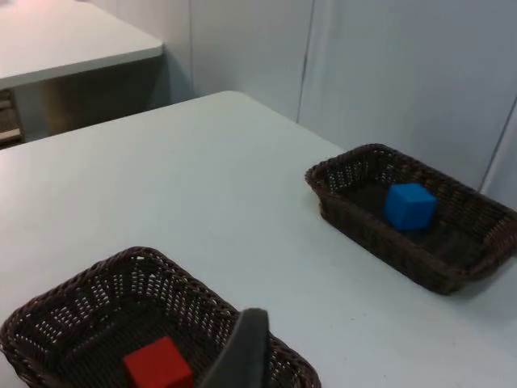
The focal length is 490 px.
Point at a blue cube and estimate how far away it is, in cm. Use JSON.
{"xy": [409, 206], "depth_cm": 70.3}
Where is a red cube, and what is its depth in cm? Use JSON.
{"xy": [157, 365], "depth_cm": 47.0}
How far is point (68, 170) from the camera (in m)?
0.84
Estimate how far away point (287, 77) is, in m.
1.01
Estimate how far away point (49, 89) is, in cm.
136.4
